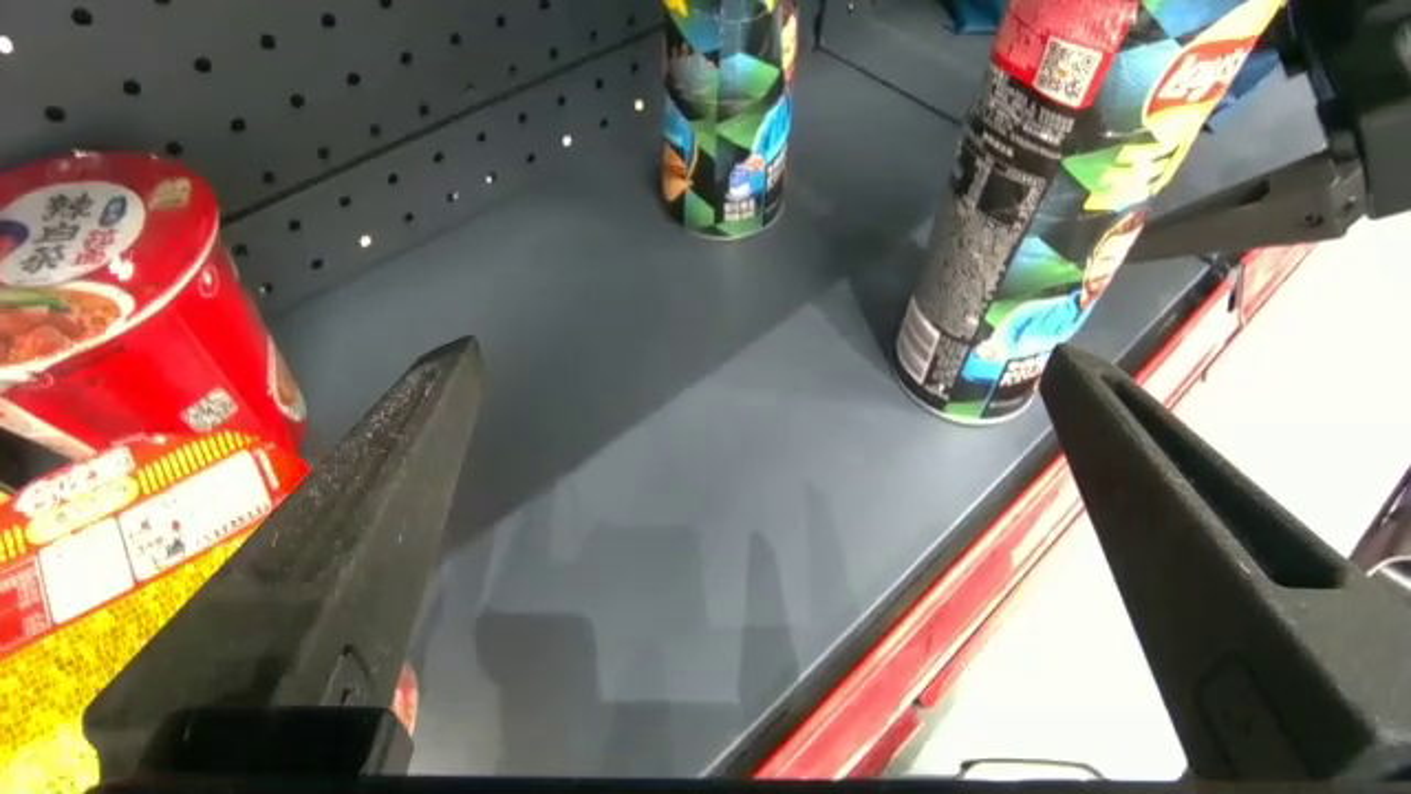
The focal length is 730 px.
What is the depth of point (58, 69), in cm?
24.2
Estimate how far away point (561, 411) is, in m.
0.317
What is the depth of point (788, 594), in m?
0.274
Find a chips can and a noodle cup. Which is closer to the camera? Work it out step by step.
Chips can: at (1114, 69), depth ≈ 19.4 cm
Noodle cup: at (139, 353), depth ≈ 21.5 cm
Comparison: 19.4 < 21.5
Closer: chips can
